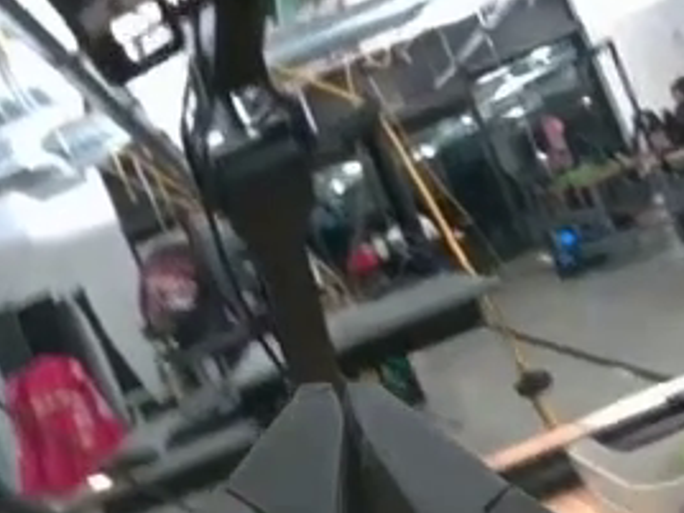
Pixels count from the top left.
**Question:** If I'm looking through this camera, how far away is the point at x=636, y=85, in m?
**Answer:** Around 5.65 metres

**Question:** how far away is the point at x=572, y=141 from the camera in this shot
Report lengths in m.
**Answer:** Around 5.79 metres

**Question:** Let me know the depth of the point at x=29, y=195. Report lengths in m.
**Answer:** Around 4.75 metres

